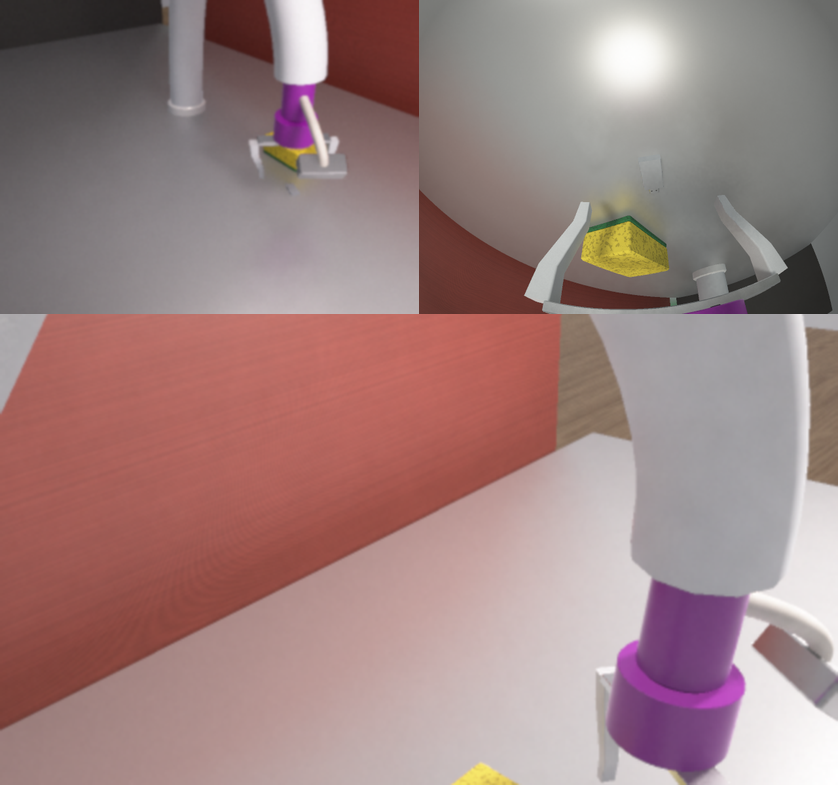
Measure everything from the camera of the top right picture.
Depth comparison between the spot at pixel (514, 305) and the sponge seen at (625, 248): which is farther?
a) the sponge seen at (625, 248)
b) the spot at pixel (514, 305)
=> b) the spot at pixel (514, 305)
depth check: the spot at pixel (533, 29) vs the spot at pixel (682, 217), which is farther
a) the spot at pixel (533, 29)
b) the spot at pixel (682, 217)
=> b) the spot at pixel (682, 217)
I want to know how far the sponge seen at (625, 248) is from the spot at pixel (544, 204).
a) 61.8 cm
b) 9.1 cm
c) 32.6 cm
d) 17.2 cm
=> b) 9.1 cm
Where along the depth axis is the spot at pixel (629, 300), counting from the camera?
a) 34.0 cm
b) 66.0 cm
c) 17.6 cm
=> b) 66.0 cm
Compute the depth of the spot at pixel (543, 40) in camera coordinates.
a) 7.1 cm
b) 12.2 cm
c) 36.4 cm
d) 21.1 cm
=> a) 7.1 cm
Please determine how far apart the spot at pixel (514, 305) and the spot at pixel (533, 29) are.
a) 59.5 cm
b) 32.0 cm
=> a) 59.5 cm
is the camera less than 6 cm away from the spot at pixel (529, 124)
a) No
b) Yes
=> a) No
